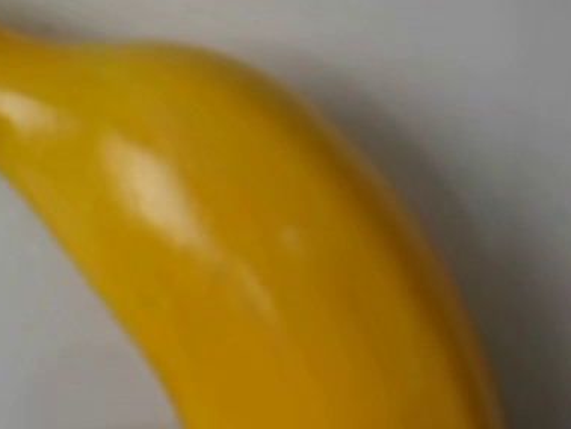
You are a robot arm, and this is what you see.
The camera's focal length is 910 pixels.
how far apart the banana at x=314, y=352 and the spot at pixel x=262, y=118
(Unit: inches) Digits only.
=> 1.0
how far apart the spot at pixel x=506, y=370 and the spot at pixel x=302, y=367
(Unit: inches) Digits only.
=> 1.9
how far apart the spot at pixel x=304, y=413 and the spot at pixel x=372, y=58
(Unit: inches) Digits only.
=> 2.0
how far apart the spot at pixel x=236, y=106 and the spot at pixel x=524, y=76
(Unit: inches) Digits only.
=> 1.8
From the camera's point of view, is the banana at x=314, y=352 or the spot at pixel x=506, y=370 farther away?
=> spot at pixel x=506, y=370
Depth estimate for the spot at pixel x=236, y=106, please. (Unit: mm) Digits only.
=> 93
